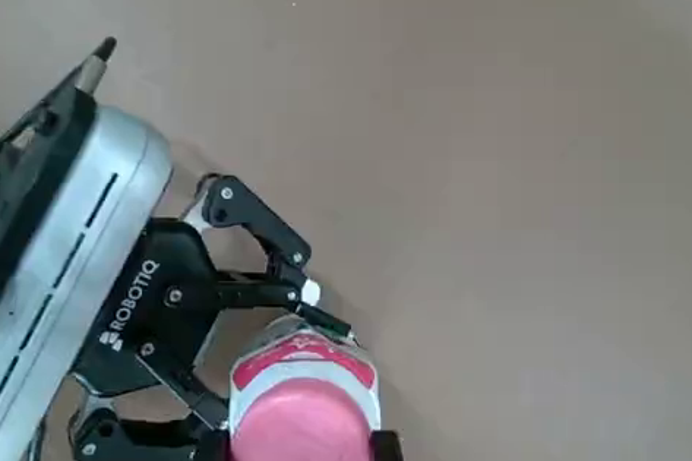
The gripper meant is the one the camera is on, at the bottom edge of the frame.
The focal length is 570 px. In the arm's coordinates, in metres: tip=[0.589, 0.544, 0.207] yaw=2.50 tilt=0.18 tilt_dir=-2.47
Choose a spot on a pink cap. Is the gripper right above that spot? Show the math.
Pink cap: at (299, 457)
Where the gripper would land: (304, 454)
Error right in the picture ≈ -0.001 m
Error up in the picture ≈ 0.004 m
Picture right, in the arm's axes = (cos(yaw), sin(yaw)) = (cos(2.50), sin(2.50)) = (-0.801, 0.598)
Picture up, in the arm's axes = (-sin(yaw), cos(yaw)) = (-0.598, -0.801)
Move = error right × picture right + error up × picture up = -0.001 × (-0.801, 0.598) + 0.004 × (-0.598, -0.801) = (-0.002, -0.004) m
Goal = tip + move = (0.589, 0.544) + (-0.002, -0.004) = (0.587, 0.540) m
Distance to move = √((-0.002)² + (-0.004)²) = 0.004 m
Lined up (within 0.02 m)? 0.004 < 0.02, so yes
